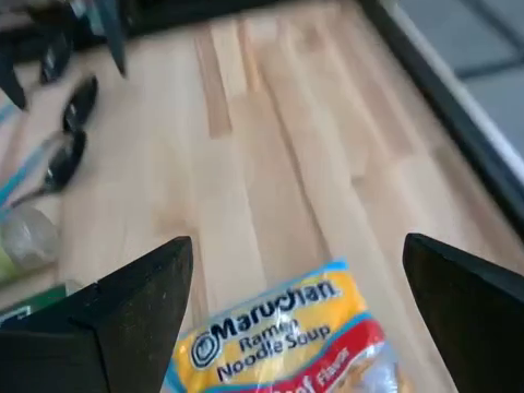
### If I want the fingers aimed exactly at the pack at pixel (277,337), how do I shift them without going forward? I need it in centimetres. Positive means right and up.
(-0.8, -9.1)

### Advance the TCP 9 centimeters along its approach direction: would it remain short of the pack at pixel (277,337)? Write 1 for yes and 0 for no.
0

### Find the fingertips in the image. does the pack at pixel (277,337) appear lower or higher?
lower

